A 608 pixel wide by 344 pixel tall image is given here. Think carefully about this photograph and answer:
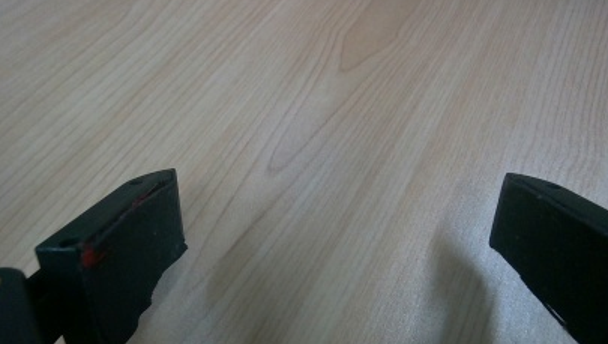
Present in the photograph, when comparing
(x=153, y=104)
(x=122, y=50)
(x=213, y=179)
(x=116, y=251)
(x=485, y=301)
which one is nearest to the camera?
(x=116, y=251)

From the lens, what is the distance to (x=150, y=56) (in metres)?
0.164

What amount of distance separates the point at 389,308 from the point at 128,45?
17.5 cm

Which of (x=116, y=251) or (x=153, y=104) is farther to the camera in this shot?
(x=153, y=104)

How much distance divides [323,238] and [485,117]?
8.2 cm

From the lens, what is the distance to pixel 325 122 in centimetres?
13.5

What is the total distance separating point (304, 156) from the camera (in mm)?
128

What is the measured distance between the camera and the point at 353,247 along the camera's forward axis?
109 mm

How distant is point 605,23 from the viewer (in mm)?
149

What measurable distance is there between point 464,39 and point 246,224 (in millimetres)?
130

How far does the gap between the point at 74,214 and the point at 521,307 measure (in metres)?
0.157

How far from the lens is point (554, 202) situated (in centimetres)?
6.9

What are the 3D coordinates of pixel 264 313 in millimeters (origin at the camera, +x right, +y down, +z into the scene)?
(-12, 44, 102)

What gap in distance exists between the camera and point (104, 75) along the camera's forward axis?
160 millimetres

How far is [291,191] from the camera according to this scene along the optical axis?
12.1 cm

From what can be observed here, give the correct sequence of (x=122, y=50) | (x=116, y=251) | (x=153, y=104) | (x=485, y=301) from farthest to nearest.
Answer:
(x=122, y=50)
(x=153, y=104)
(x=485, y=301)
(x=116, y=251)

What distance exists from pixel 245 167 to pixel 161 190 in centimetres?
5.0

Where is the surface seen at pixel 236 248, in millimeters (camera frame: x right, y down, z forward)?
(-23, 26, 112)

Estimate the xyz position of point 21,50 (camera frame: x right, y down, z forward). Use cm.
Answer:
(-15.2, -6.6, 17.6)

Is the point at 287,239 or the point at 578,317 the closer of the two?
the point at 578,317

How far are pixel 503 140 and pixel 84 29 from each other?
8.55 inches

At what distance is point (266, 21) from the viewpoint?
170mm

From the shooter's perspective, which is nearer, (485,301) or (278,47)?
(485,301)
